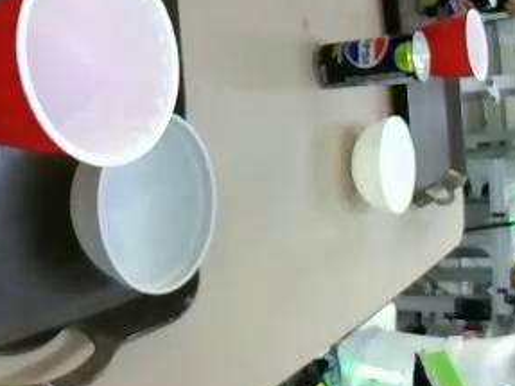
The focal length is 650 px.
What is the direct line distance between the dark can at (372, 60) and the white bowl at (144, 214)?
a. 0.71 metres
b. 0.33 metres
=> b
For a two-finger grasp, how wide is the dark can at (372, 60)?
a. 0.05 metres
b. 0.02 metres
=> a
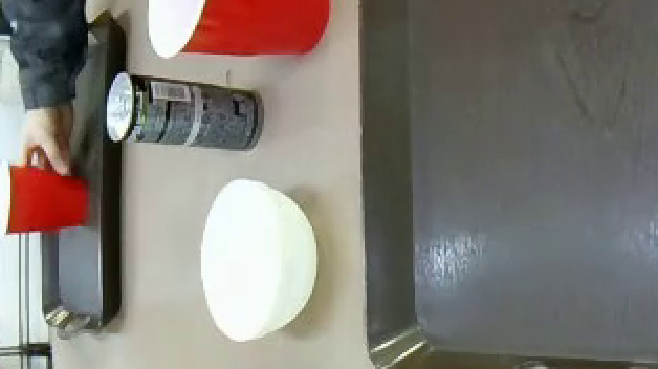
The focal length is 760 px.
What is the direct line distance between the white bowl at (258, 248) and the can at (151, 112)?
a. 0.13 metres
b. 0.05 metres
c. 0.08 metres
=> a
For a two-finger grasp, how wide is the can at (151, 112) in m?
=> 0.05 metres
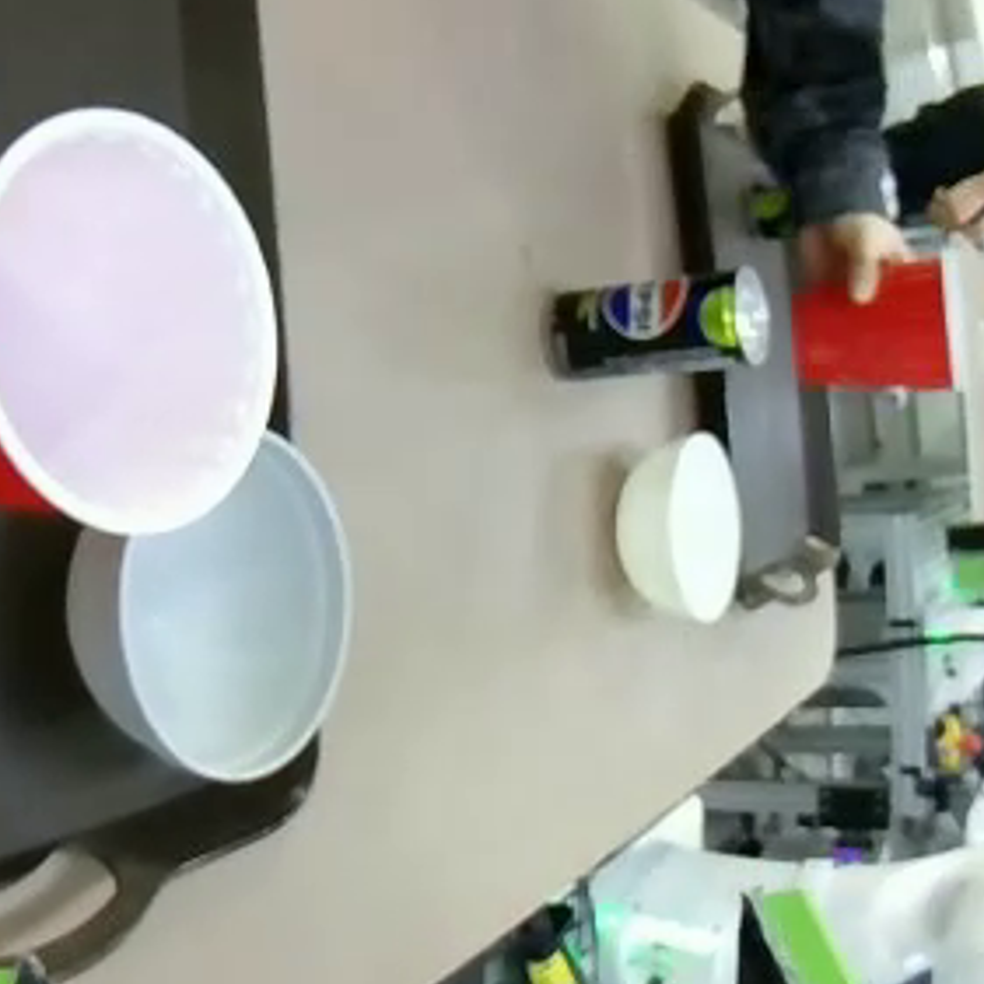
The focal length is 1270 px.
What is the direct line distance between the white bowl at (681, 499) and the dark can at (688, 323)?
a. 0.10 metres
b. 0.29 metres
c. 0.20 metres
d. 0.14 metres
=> d
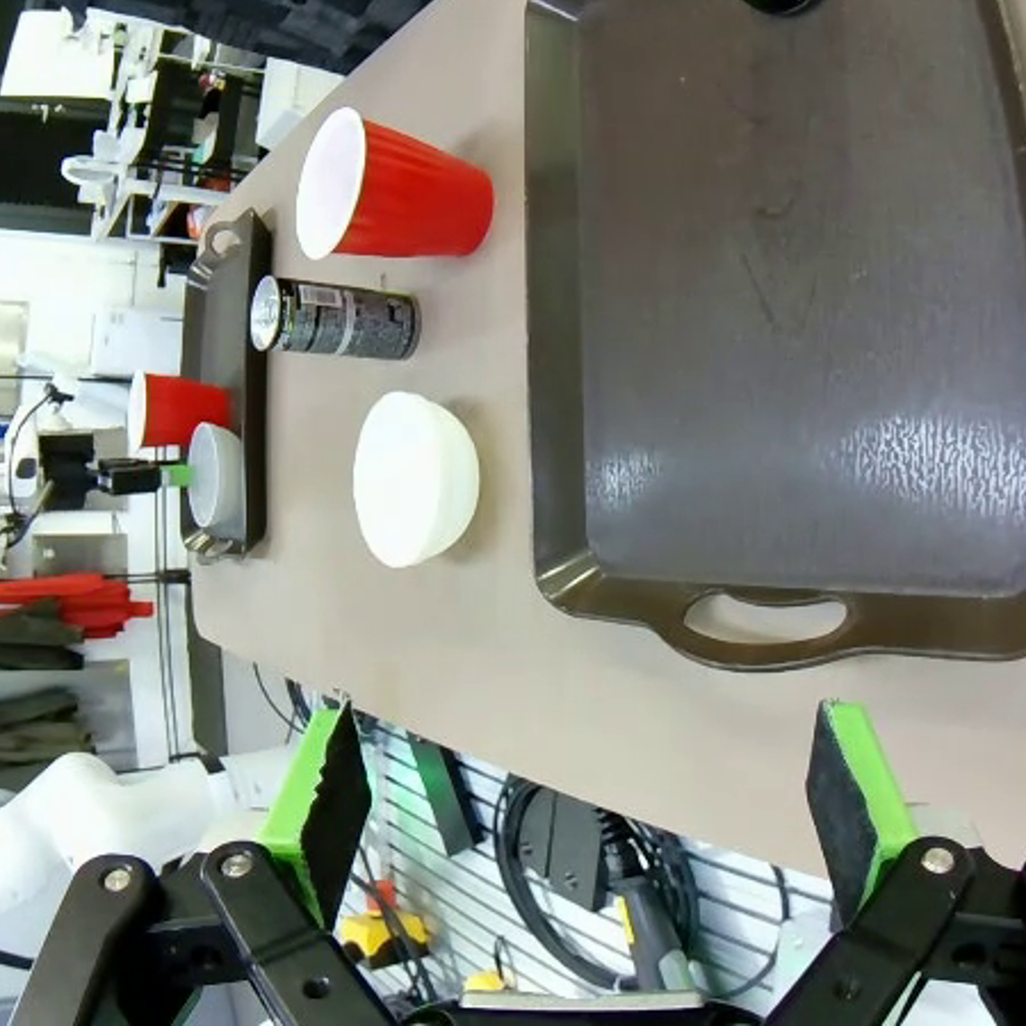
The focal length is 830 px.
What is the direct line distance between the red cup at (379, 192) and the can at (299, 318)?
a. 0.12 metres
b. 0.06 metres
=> a
